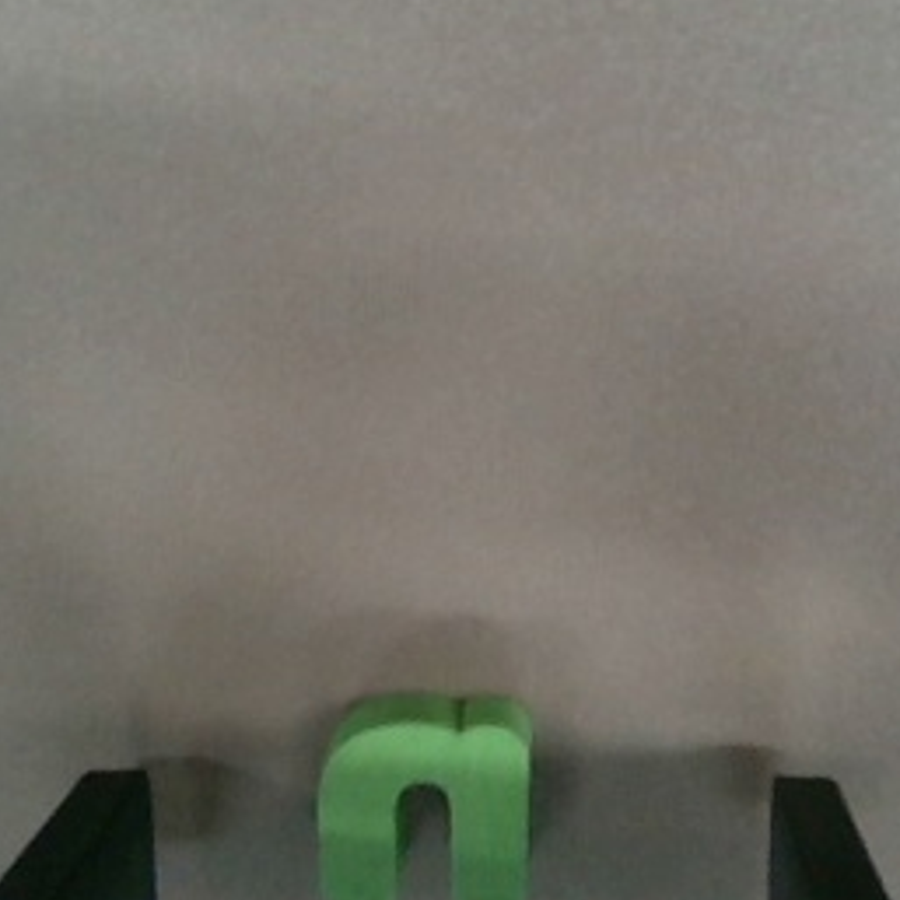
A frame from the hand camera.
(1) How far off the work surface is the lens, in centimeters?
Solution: 14.3
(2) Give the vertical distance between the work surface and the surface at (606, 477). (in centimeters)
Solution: 0.0
